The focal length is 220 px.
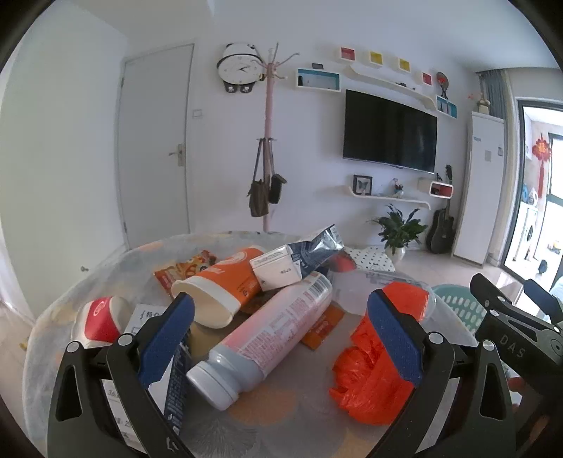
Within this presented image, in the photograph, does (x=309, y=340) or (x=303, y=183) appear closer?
(x=309, y=340)

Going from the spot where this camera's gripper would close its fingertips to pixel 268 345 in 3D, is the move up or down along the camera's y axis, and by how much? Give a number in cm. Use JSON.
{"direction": "down", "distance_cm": 5.0}

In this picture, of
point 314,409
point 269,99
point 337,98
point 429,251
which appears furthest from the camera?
point 429,251

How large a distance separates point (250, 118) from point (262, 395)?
1.830 metres

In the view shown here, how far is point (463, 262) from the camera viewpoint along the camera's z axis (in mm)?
1824

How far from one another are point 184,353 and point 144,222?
214.1 cm

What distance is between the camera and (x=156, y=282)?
0.846 feet

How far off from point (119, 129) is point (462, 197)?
12.552 ft

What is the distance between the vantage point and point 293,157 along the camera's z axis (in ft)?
5.647

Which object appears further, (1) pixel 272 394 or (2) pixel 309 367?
(2) pixel 309 367

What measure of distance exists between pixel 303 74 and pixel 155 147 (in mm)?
1443

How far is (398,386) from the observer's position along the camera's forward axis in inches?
3.77

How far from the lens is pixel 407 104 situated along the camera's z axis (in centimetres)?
156.8

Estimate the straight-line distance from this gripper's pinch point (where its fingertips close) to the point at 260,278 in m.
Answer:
0.095

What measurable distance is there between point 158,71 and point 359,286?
7.538 ft

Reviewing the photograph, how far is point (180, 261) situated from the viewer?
314 mm

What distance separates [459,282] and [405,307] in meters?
2.084

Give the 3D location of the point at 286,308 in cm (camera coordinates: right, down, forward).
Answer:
(0.4, 6.4, 18.0)

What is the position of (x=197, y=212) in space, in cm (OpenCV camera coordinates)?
(-76.1, -18.5, 185.6)

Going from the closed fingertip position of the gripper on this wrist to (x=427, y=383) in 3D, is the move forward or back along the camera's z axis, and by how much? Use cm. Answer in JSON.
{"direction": "back", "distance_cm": 9.0}

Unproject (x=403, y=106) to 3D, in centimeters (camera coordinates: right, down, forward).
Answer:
(114.6, -118.9, 153.8)

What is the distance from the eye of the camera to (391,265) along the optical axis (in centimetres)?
30.0

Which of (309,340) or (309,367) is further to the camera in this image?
(309,340)

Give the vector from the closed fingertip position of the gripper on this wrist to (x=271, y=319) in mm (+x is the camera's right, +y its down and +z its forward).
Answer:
(-8, 35, 36)

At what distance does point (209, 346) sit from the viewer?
18.3 centimetres

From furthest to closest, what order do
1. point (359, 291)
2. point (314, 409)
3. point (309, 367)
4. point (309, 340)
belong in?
point (359, 291), point (309, 340), point (309, 367), point (314, 409)

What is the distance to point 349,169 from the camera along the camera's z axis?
178.3 centimetres
